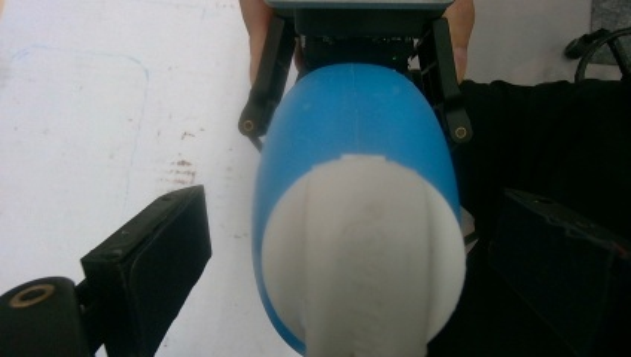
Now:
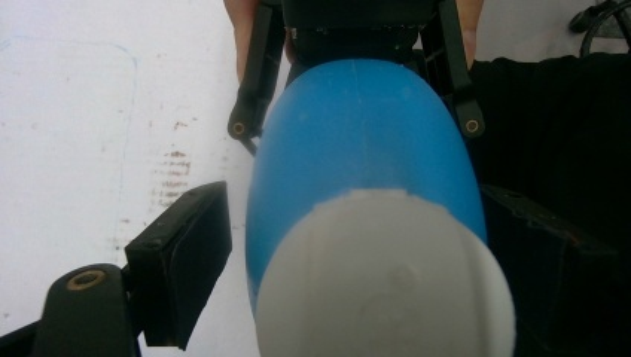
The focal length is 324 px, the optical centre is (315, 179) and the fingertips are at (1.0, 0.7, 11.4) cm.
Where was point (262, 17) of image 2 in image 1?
[275, 27]
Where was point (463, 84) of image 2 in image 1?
[453, 94]
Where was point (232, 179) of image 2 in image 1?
[235, 189]
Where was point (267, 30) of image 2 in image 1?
[279, 39]
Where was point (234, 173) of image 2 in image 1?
[238, 183]
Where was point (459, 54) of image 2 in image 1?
[449, 67]
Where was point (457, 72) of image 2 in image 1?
[448, 83]
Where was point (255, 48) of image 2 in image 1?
[267, 54]
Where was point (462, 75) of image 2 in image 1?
[452, 86]
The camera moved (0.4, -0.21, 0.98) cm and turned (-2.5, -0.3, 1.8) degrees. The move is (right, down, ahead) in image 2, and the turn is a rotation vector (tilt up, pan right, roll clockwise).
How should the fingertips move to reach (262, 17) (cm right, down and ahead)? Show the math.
In image 1: (275, 27)
Lens distortion: small
With the camera's turn undone = (275, 27) rotated by (2.5, 0.3, -1.8) degrees = (271, 11)
Parallax in x = 271 - 262 = 9 px, too small to triangulate
Depth by eye ≈ 15.2 cm
Right of the camera = (x - centre x) * depth / focal length = (262 - 315) * 15.2 / 324 = -2.5 cm
Down from the camera = (y - centre y) * depth / focal length = (17 - 179) * 15.2 / 324 = -7.6 cm
From the fingertips = (right, down, depth) - fingertips = (-2.5, -7.6, 15.2) - (1.0, 0.7, 11.4) = (-3.5, -8.3, 3.8) cm
Between the fingers? no
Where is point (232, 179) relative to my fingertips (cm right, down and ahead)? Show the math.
In image 1: (235, 189)
Lens distortion: small
With the camera's turn undone = (235, 189) rotated by (2.5, 0.3, -1.8) degrees = (237, 177)
Parallax in x = 237 - 232 = 5 px, too small to triangulate
Depth by eye ≈ 35.8 cm
Right of the camera = (x - centre x) * depth / focal length = (232 - 315) * 35.8 / 324 = -9.2 cm
Down from the camera = (y - centre y) * depth / focal length = (179 - 179) * 35.8 / 324 = 0.0 cm
From the fingertips = (right, down, depth) - fingertips = (-9.2, 0.0, 35.8) - (1.0, 0.7, 11.4) = (-10.2, -0.7, 24.4) cm
Between the fingers? no
